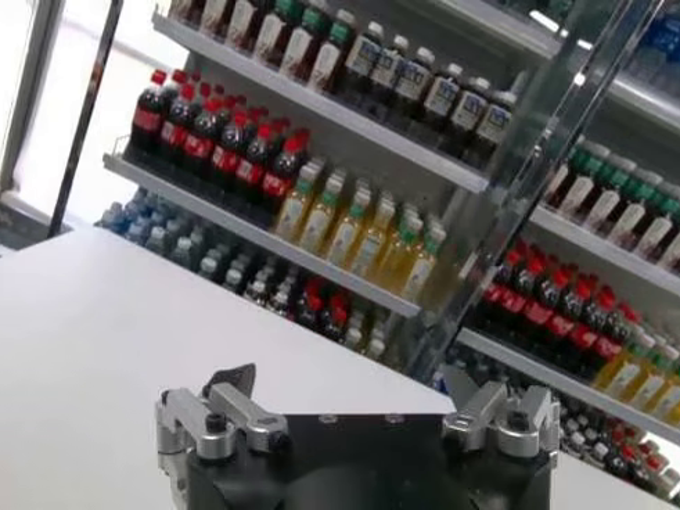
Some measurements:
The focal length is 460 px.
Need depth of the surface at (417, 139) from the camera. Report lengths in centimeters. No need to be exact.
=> ~105 centimeters
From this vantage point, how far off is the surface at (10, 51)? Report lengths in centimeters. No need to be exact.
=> ~151 centimeters
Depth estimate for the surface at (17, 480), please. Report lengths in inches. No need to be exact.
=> ~11 inches
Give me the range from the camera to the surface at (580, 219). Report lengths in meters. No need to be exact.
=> ~1.08 meters
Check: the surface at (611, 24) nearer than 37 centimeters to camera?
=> no
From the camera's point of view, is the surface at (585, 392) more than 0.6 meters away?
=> yes
